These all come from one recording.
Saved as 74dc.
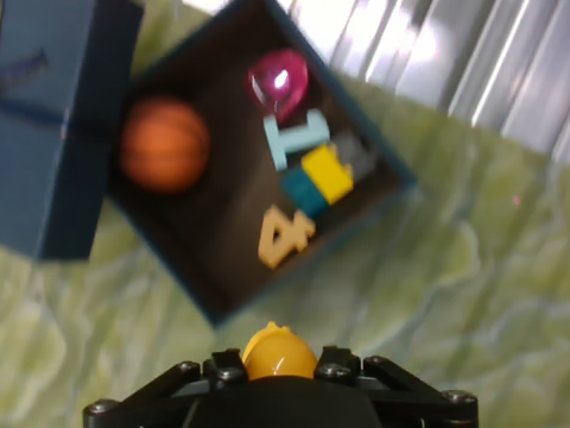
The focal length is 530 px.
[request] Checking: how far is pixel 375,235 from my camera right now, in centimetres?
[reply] 37.3
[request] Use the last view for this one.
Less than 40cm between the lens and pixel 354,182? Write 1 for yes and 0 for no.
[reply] 1
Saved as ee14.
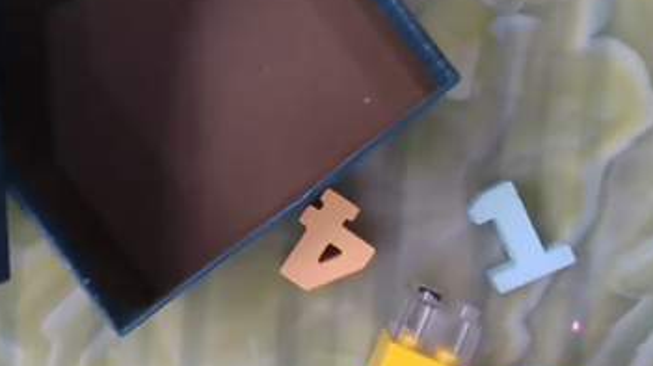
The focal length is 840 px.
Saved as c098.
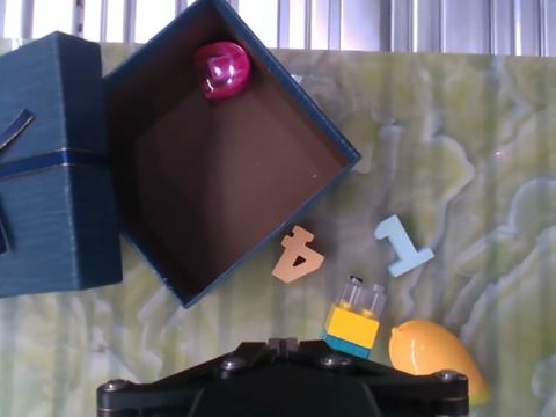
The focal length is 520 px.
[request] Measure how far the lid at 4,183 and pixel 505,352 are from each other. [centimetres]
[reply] 36.0
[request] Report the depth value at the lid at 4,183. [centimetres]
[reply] 32.9
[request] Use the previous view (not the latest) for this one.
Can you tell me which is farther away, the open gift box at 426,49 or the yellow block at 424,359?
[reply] yellow block
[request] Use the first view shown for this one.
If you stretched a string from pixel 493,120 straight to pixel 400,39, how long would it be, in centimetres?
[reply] 8.4
